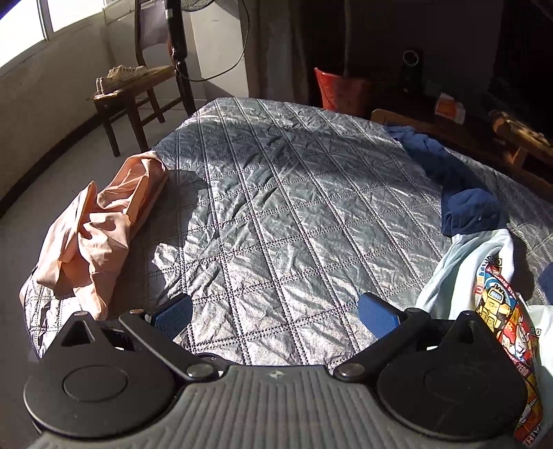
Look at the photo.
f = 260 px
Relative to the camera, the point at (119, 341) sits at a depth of 0.079 m.
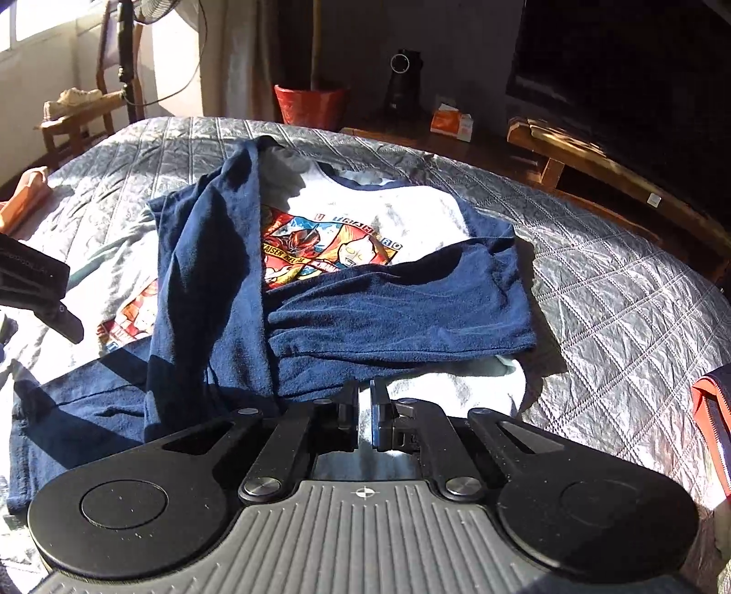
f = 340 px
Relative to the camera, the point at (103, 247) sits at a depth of 0.257 m.
